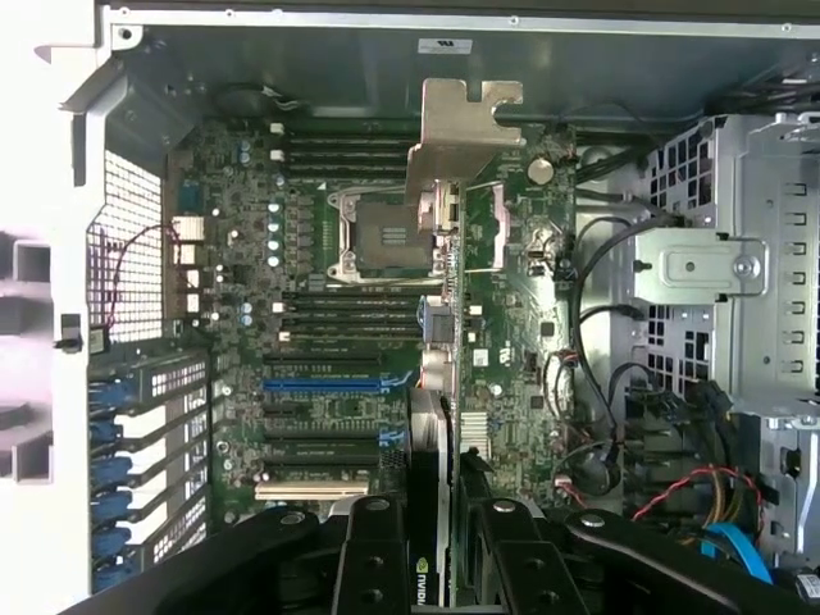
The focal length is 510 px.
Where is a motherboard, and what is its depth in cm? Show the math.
Location: (323, 285)
Endpoints: (192, 325), (561, 295)
Span in pixels = sqrt((561 - 192)^2 + (325 - 295)^2) = 370 px
Physical span: about 28.6 cm
Distance = focal length * physical span / span in pixels = 510 * 28.6 / 370 = 39.4 cm
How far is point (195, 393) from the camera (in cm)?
36.4
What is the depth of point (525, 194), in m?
0.393
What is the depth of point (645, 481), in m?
0.330
